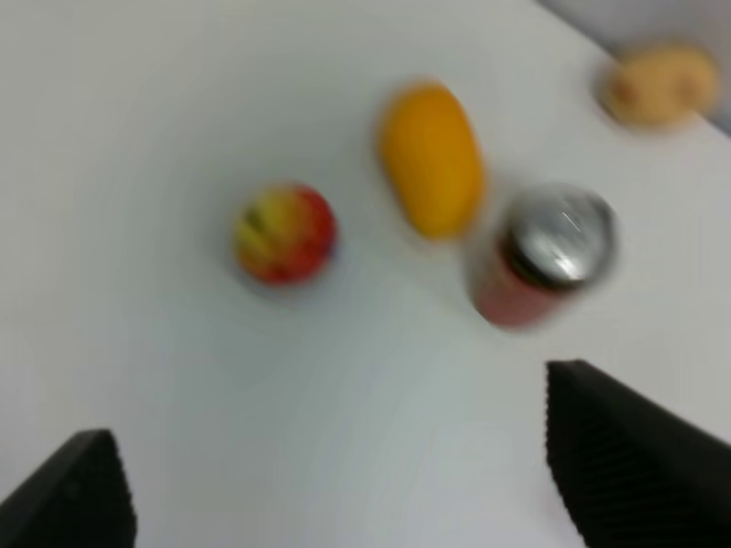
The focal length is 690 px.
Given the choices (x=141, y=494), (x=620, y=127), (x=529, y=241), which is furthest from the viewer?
(x=620, y=127)

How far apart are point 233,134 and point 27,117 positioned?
0.447 ft

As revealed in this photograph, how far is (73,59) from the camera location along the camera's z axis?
482 mm

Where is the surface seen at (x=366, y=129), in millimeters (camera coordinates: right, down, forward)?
(3, -105, 485)

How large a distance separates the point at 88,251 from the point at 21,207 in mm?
52

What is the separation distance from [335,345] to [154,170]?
169mm

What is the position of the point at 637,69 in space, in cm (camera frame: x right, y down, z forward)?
(19.0, -14.4, 47.7)

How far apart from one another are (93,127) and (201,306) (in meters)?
0.144

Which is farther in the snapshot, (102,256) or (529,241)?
(102,256)

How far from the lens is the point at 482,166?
0.485 metres

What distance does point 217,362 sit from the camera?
436mm

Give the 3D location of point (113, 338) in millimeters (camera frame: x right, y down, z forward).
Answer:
(-156, 38, 434)

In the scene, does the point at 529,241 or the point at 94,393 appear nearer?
the point at 529,241

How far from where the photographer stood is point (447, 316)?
45.9 cm

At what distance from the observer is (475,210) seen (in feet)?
1.461

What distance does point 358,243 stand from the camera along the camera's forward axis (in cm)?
47.0

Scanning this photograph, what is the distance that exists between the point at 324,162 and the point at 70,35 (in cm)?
20.1

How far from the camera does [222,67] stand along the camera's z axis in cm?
48.8

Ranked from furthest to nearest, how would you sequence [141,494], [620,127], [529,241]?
[620,127], [141,494], [529,241]

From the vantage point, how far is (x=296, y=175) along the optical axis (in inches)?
18.48

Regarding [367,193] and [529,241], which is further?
[367,193]

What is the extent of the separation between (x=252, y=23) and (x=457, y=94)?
156 millimetres

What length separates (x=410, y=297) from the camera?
46.1cm
